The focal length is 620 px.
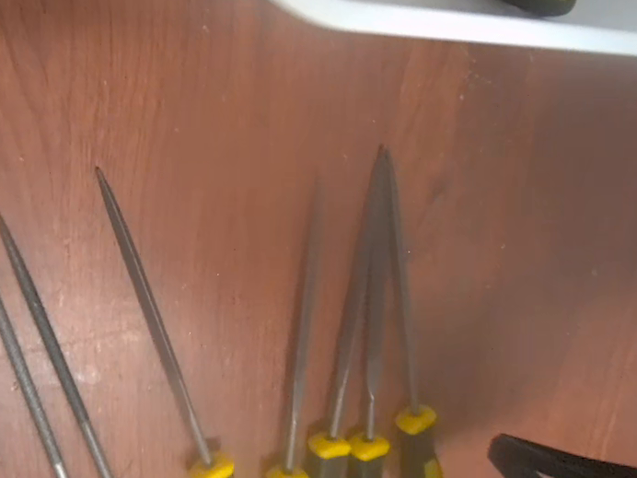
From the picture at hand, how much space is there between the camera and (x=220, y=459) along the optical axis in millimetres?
241

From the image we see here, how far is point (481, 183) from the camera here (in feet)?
0.952

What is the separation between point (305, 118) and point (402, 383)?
132 millimetres

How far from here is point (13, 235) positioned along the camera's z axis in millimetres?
172

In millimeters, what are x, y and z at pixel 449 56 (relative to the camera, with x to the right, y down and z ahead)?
(46, -65, 258)

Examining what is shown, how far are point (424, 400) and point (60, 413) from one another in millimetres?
177

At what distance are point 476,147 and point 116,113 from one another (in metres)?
0.158

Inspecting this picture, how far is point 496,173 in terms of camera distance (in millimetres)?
294

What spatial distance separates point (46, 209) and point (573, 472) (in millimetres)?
217

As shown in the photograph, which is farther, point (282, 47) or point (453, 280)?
point (453, 280)

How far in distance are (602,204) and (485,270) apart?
76mm

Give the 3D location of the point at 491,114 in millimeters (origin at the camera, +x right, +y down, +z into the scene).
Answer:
(66, -47, 281)

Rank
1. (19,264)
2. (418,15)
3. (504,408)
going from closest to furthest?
(418,15) < (19,264) < (504,408)

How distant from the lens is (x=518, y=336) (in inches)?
13.34

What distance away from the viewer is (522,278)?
1.074ft

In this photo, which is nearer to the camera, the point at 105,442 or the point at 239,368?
the point at 105,442

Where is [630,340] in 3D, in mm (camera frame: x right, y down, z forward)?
(167, 54, 402)

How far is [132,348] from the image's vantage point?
20.8 cm

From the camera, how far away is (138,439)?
0.724 feet

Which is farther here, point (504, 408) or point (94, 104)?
point (504, 408)

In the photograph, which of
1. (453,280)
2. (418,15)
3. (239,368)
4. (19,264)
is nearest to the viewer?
(418,15)

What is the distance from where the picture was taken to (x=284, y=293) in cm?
24.4

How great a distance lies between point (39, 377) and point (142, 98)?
0.092 meters
